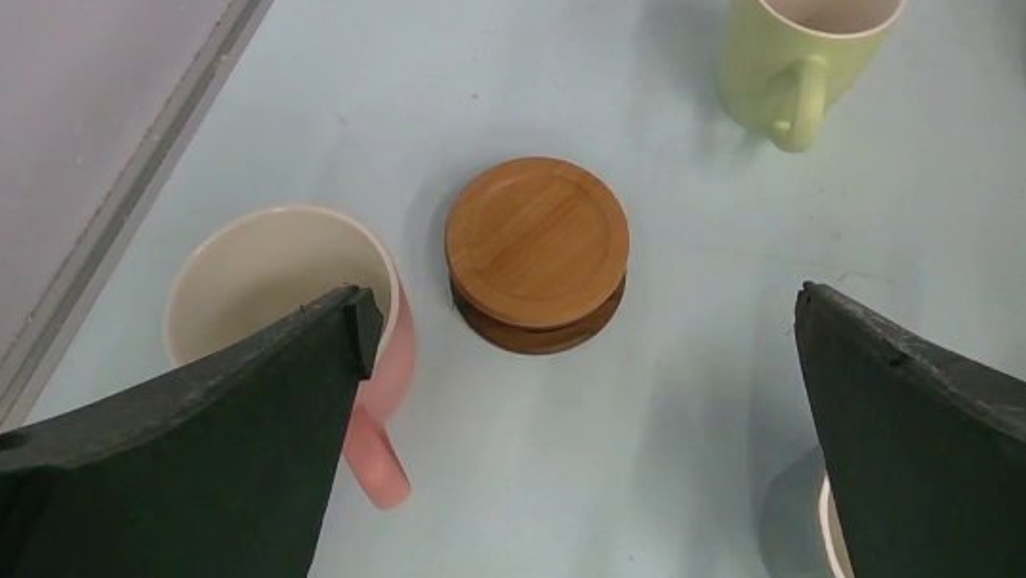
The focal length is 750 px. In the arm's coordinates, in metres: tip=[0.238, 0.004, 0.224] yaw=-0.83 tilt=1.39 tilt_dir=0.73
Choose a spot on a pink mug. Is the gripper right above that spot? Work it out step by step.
Pink mug: pixel (269, 262)
Spot straight below the gripper: (562, 489)
Gap right in the picture ~ -0.120 m
Gap up in the picture ~ 0.072 m
Picture right, in the arm's axes = (cos(yaw), sin(yaw)) = (cos(-0.83), sin(-0.83)) = (0.675, -0.738)
Picture up, in the arm's axes = (-sin(yaw), cos(yaw)) = (0.738, 0.675)
Move = gap right * picture right + gap up * picture up = -0.120 * (0.675, -0.738) + 0.072 * (0.738, 0.675) = (-0.028, 0.137) m
Target = tip + move = (0.238, 0.004) + (-0.028, 0.137) = (0.210, 0.141) m
Length of the move = sqrt((-0.028)**2 + 0.137**2) = 0.140 m
Lined up (within 0.02 m)? 0.140 >= 0.02, so no
